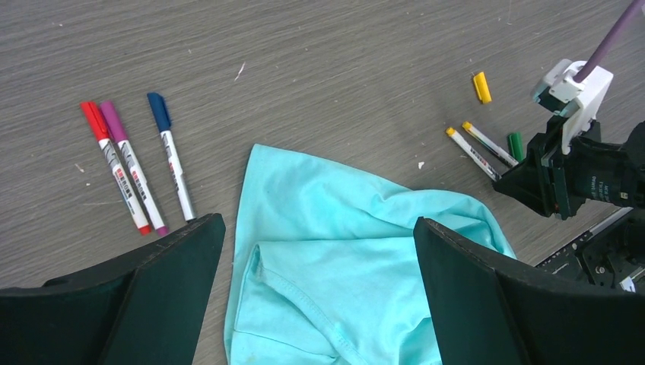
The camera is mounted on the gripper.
**Which thirds line would the red cap at (88, 106) have to cross the centre of the frame to reach: right or left?**
right

**To tow the purple cap at (115, 127) toward the nearer side edge of the picture, do you pull it right?**
no

